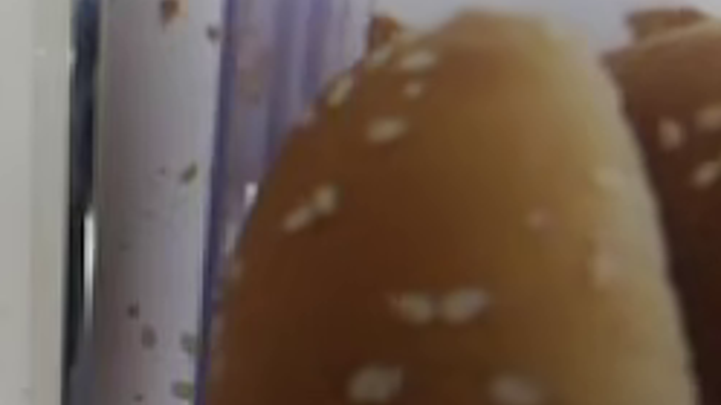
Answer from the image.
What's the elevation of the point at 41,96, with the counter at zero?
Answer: ~0.0 cm
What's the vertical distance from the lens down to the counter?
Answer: ~15.5 cm
